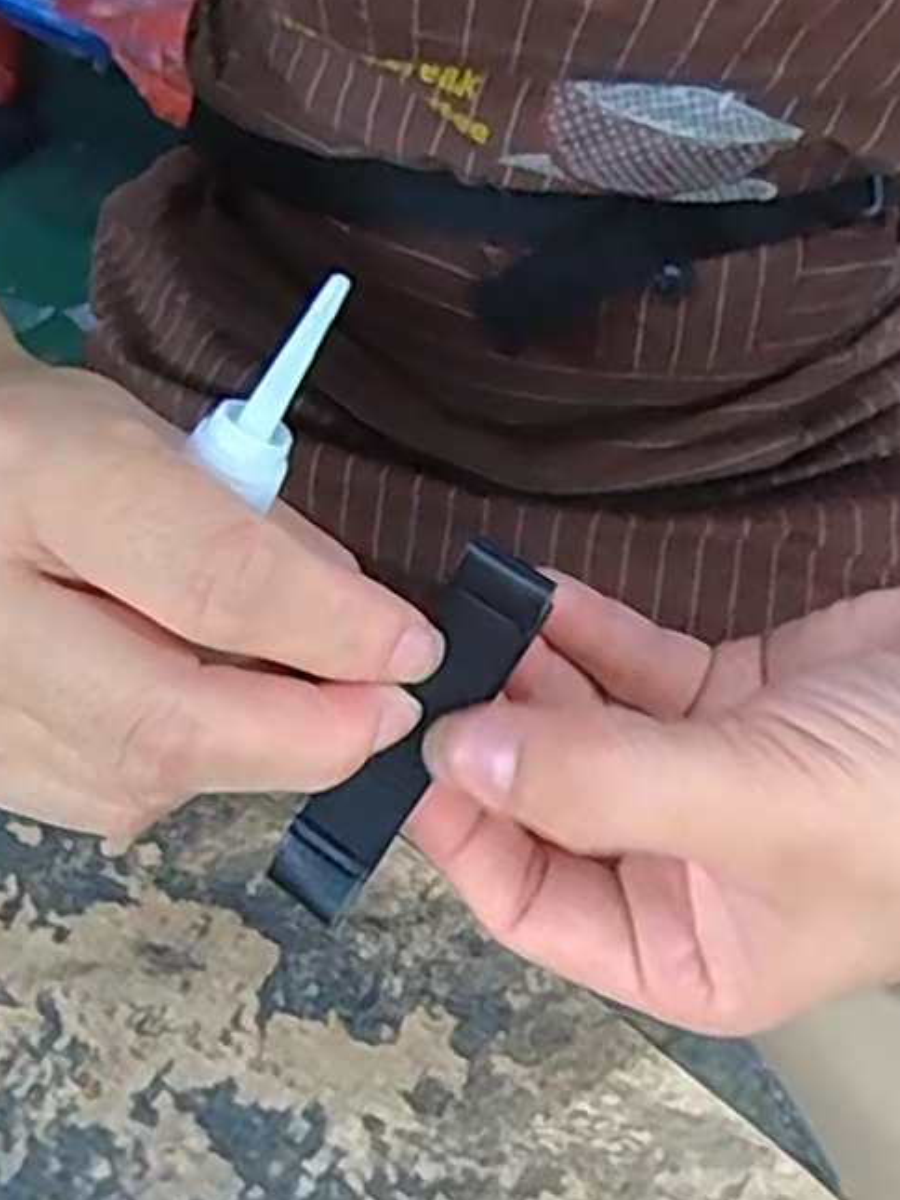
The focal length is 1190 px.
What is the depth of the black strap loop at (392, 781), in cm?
19.6
